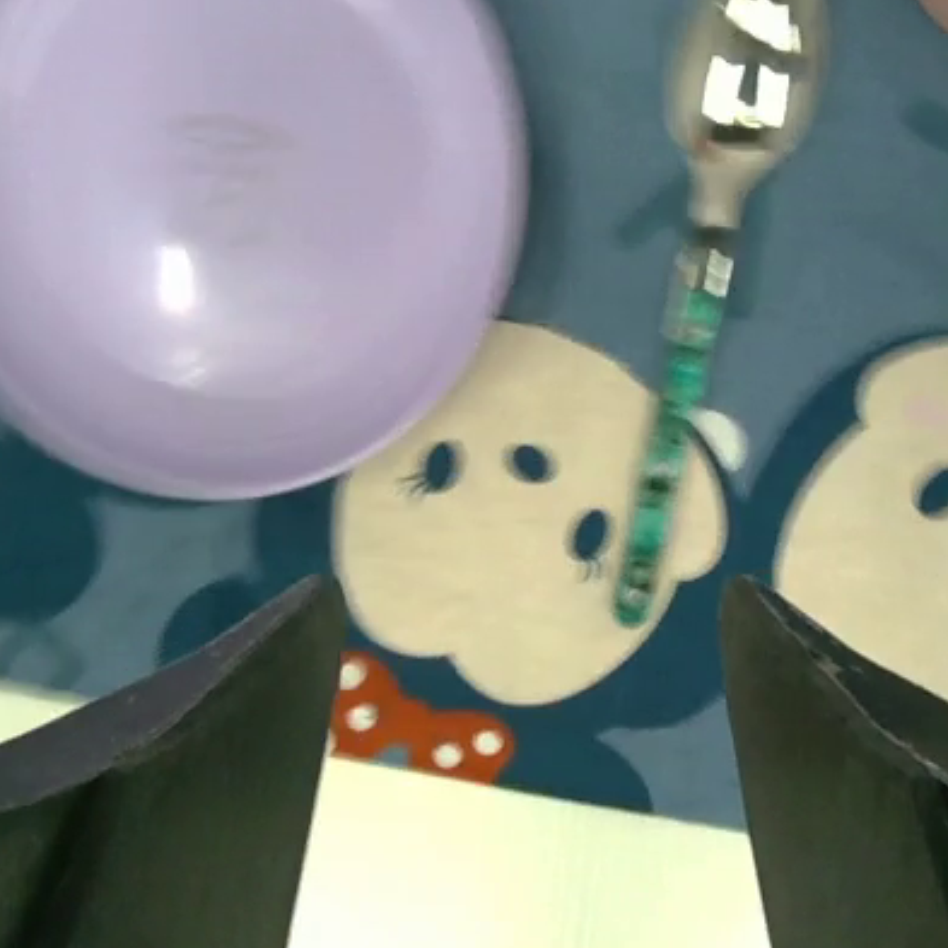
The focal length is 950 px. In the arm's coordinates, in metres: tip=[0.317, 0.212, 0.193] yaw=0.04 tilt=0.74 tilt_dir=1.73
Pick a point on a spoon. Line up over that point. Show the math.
Spoon: pixel (748, 71)
Going straight down, the gripper lands at: (591, 454)
Error right in the picture ≈ 0.046 m
Error up in the picture ≈ 0.115 m
Picture right, in the arm's axes = (cos(yaw), sin(yaw)) = (cos(0.04), sin(0.04)) = (0.999, 0.040)
Picture up, in the arm's axes = (-sin(yaw), cos(yaw)) = (-0.040, 0.999)
Move = error right * picture right + error up * picture up = 0.046 * (0.999, 0.040) + 0.115 * (-0.040, 0.999) = (0.041, 0.117) m
Target = tip + move = (0.317, 0.212) + (0.041, 0.117) = (0.358, 0.329) m
Length of the move = sqrt(0.041^2 + 0.117^2) = 0.124 m
Already lined up (within 0.02 m)? 0.124 >= 0.02, so no
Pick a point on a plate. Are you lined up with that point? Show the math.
Plate: pixel (201, 133)
Going straight down, the gripper lands at: (591, 454)
Error right in the picture ≈ -0.129 m
Error up in the picture ≈ 0.105 m
Picture right, in the arm's axes = (cos(yaw), sin(yaw)) = (cos(0.04), sin(0.04)) = (0.999, 0.040)
Picture up, in the arm's axes = (-sin(yaw), cos(yaw)) = (-0.040, 0.999)
Move = error right * picture right + error up * picture up = -0.129 * (0.999, 0.040) + 0.105 * (-0.040, 0.999) = (-0.133, 0.100) m
Target = tip + move = (0.317, 0.212) + (-0.133, 0.100) = (0.184, 0.312) m
Length of the move = sqrt((-0.133)^2 + 0.100^2) = 0.166 m
Lined up (within 0.02 m)? 0.166 >= 0.02, so no
